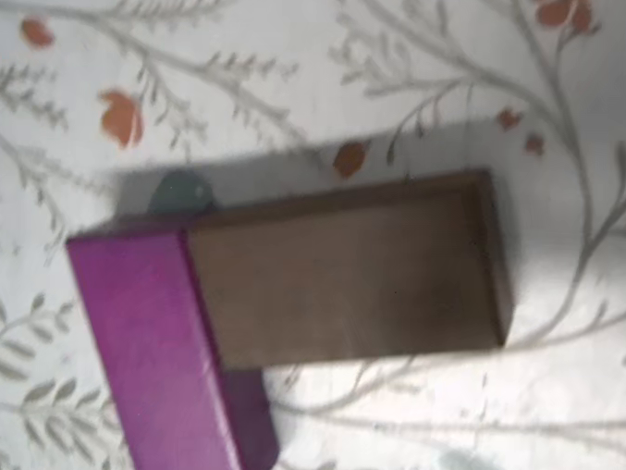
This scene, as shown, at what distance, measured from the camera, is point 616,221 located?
10.6 cm

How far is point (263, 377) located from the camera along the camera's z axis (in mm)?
151

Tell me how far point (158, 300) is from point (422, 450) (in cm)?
6.3

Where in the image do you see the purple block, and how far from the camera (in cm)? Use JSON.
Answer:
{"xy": [168, 361], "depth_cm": 14.2}

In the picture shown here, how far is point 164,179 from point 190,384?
0.041 meters

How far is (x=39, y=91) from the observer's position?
0.155 m

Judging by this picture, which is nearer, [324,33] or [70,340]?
[324,33]

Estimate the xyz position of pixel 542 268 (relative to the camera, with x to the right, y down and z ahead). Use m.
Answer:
(0.045, 0.006, 0.115)

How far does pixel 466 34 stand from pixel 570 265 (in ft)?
0.149

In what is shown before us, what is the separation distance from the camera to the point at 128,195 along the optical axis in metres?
0.153

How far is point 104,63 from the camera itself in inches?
5.71

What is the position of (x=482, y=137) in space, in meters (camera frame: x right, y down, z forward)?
(0.032, -0.017, 0.113)

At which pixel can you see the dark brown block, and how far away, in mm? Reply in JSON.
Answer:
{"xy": [351, 273], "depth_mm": 117}

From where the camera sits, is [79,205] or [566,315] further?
[79,205]

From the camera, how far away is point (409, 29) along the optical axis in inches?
4.47

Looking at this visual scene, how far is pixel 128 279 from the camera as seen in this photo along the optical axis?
5.50 inches

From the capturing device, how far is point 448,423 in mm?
134

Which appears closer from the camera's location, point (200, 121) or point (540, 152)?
point (540, 152)

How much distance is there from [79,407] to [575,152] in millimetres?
139
